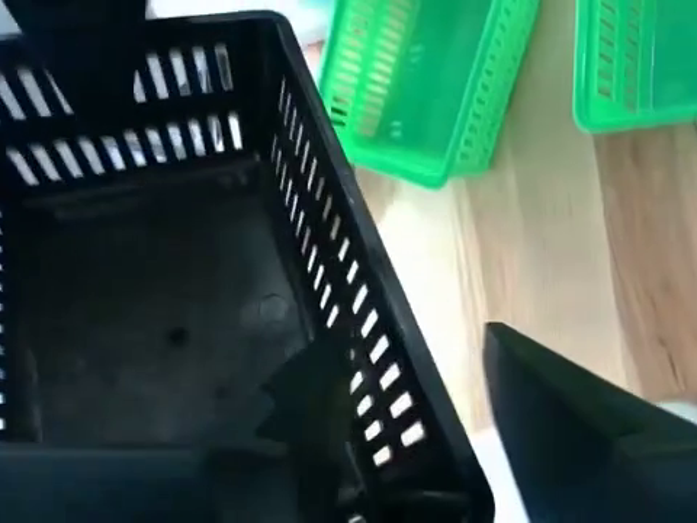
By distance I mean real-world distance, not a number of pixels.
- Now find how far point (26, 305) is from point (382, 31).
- 249 mm
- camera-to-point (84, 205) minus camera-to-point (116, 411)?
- 30 mm
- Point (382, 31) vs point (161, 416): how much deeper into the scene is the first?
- 161 mm
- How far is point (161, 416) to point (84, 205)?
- 81 mm
